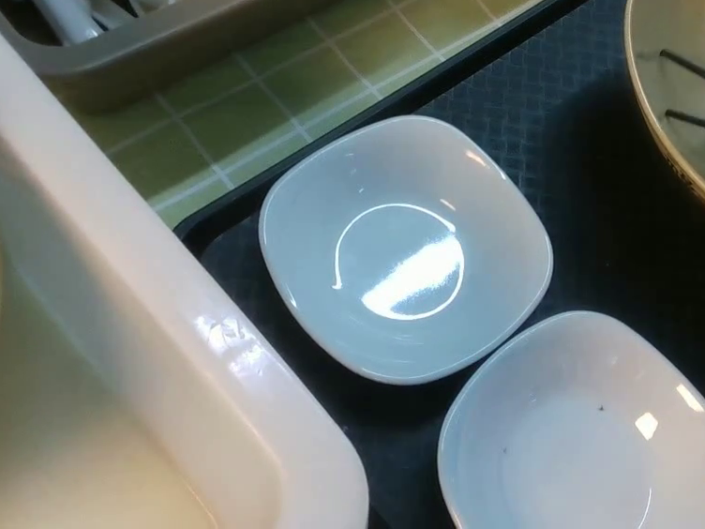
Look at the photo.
The small white plate at 407,246 is roughly 12.4 centimetres across.
Checking the small white plate at 407,246 against the tray at 532,91, the one with less depth is the small white plate.
Measured point to point, the tray at 532,91 and the small white plate at 407,246 are 12.9 centimetres apart.
From where the picture was taken, the large beige bowl at 698,7 is about 48.2 centimetres away.
